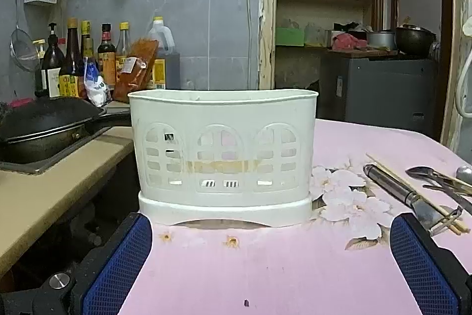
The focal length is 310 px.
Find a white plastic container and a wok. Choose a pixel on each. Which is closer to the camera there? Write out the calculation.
White plastic container: pixel (215, 153), depth ≈ 27.1 cm
Wok: pixel (43, 126), depth ≈ 46.9 cm
Comparison: 27.1 < 46.9
Closer to the camera: white plastic container
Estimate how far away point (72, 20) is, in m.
0.712
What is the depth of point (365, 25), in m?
2.102
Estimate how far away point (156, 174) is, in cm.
28.2
